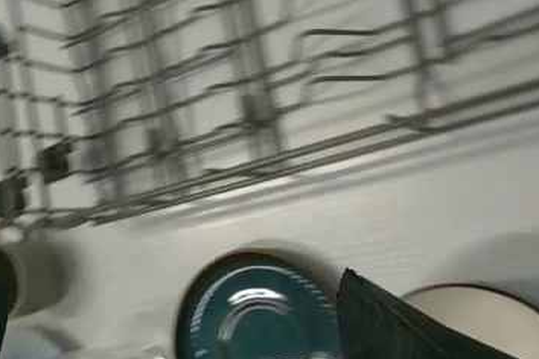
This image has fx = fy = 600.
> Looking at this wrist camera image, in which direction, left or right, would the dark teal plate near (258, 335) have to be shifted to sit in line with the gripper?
left
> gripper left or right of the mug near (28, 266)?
right
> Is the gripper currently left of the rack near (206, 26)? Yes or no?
Yes.
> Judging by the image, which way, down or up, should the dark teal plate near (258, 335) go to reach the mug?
up
